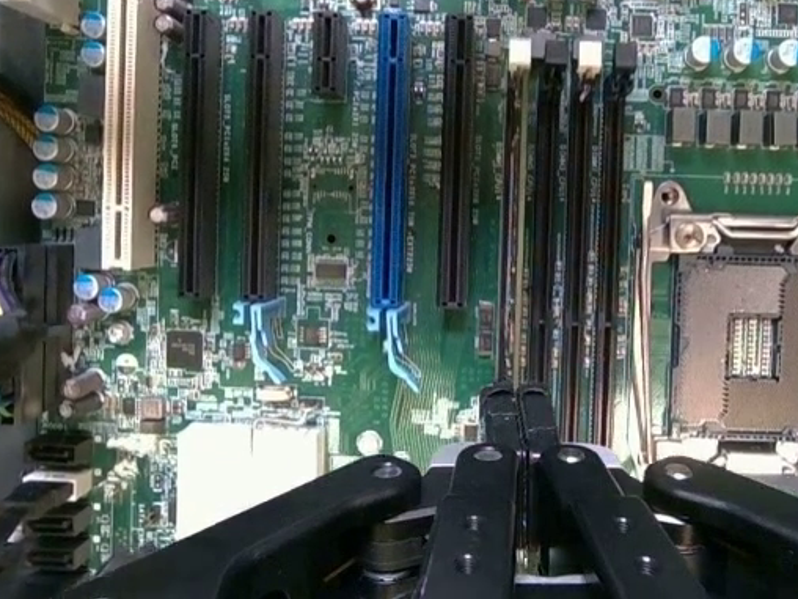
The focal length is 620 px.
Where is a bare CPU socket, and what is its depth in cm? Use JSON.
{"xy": [751, 326], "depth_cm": 19.6}
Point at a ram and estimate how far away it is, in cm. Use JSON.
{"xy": [512, 225], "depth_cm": 19.7}
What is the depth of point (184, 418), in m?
0.203
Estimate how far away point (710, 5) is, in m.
0.197
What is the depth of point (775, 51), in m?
0.191
